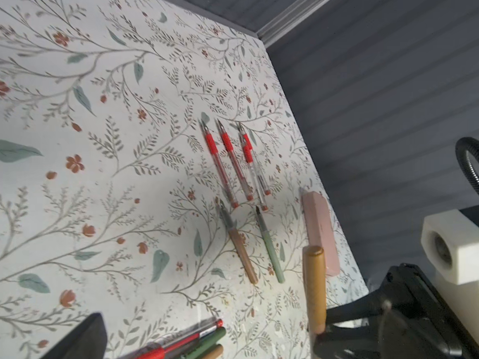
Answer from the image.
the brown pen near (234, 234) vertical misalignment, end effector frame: 167 mm down
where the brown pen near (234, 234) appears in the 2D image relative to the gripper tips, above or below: above
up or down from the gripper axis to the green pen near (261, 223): down
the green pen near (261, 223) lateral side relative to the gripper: right
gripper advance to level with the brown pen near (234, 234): 248 mm
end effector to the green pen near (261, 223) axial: 308 mm
